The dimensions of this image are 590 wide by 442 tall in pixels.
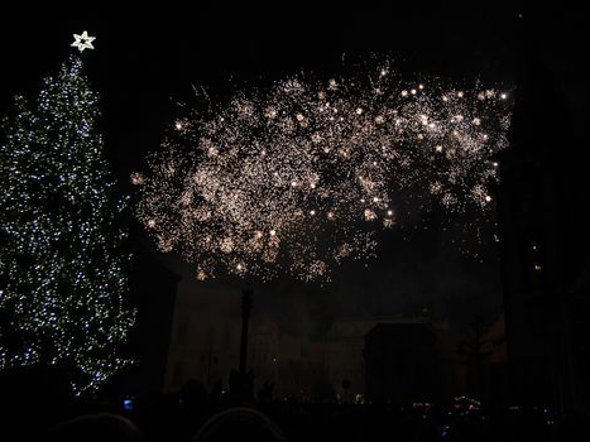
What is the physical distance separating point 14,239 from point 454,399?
52632mm

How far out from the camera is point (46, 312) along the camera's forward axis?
16.0m

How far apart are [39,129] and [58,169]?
1.59 metres

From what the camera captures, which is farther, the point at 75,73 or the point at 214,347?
the point at 214,347

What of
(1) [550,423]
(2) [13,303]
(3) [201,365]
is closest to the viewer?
(1) [550,423]

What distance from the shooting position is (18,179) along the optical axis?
53.3 ft

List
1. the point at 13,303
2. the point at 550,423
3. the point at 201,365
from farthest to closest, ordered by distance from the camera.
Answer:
the point at 201,365
the point at 13,303
the point at 550,423

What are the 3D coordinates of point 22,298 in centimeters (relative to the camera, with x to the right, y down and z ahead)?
(-896, 255, 1565)

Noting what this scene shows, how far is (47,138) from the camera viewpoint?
55.8 feet

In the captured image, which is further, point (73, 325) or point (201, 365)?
point (201, 365)

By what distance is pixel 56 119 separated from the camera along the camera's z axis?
17.4 metres

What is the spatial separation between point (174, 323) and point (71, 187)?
50.9m

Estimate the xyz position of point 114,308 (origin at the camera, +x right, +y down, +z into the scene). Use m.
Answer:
(-6.87, 3.34, 18.09)

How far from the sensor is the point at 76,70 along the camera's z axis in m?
17.9

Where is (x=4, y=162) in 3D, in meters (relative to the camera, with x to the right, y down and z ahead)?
(-9.95, -2.01, 16.32)

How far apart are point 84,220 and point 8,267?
2947 mm

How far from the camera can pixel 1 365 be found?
15.1 meters

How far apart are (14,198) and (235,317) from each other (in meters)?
62.1

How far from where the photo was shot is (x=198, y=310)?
69595mm

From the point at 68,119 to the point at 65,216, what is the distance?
3.64 m

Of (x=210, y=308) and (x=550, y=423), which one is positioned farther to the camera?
(x=210, y=308)

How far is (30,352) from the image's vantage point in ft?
51.4

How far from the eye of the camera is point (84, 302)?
55.7ft
